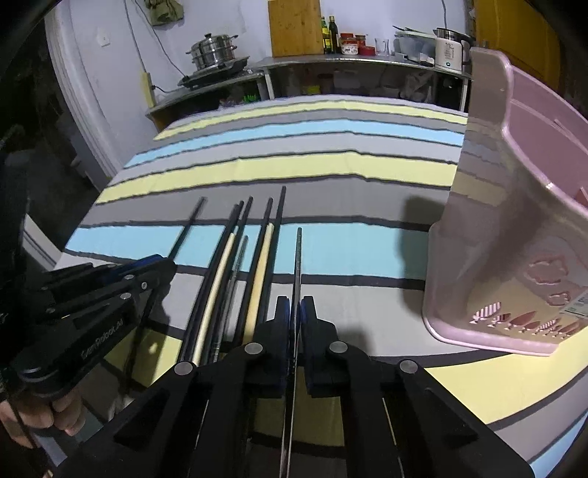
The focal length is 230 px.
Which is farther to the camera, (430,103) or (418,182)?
(430,103)

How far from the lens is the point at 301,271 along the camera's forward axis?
0.150 m

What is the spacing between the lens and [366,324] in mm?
122

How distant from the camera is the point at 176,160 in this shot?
0.981 ft

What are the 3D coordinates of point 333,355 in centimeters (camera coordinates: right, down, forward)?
(1.4, 3.8, 7.3)

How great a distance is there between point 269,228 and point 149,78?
1397 millimetres

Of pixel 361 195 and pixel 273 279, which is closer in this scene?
pixel 273 279

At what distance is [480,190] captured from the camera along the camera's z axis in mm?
69

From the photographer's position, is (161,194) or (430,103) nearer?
(161,194)

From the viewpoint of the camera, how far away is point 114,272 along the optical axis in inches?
4.88

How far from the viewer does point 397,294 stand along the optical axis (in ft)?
0.423

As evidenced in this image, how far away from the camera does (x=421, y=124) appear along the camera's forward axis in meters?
0.267

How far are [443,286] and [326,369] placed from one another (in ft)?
0.267

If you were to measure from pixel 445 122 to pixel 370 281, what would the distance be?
0.339 metres

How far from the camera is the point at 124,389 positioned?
0.358 feet

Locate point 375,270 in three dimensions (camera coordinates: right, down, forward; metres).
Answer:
(0.055, 0.015, 0.142)

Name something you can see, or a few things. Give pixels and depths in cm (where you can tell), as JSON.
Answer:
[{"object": "thin metal chopstick", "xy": [298, 253], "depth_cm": 15.7}, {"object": "pink plastic utensil basket", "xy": [515, 236]}]

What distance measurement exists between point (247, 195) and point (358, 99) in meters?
0.321
